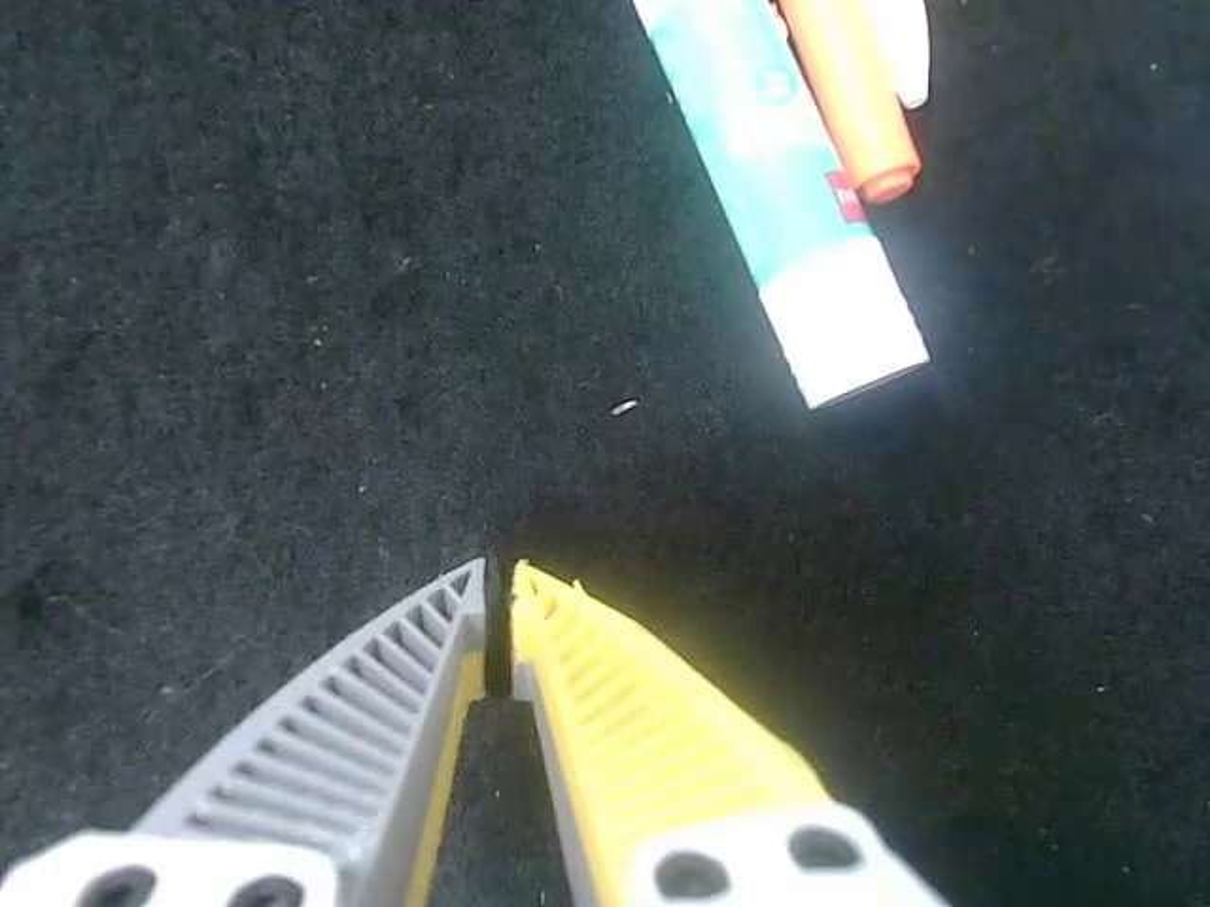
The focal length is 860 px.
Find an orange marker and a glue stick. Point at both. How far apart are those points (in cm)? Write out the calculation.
Orange marker: pixel (842, 57), depth: about 14.1 cm
Glue stick: pixel (842, 322), depth: about 13.1 cm
Gap in the image plane: about 4.5 cm
Depth gap = 14.1 - 13.1 = 1.0 cm
Total distance = sqrt(gap in the image plane^2 + depth gap^2) = sqrt(4.5^2 + 1.0^2) = 4.6 cm
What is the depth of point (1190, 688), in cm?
13.8
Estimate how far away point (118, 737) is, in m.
0.135
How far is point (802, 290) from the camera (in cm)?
13.2
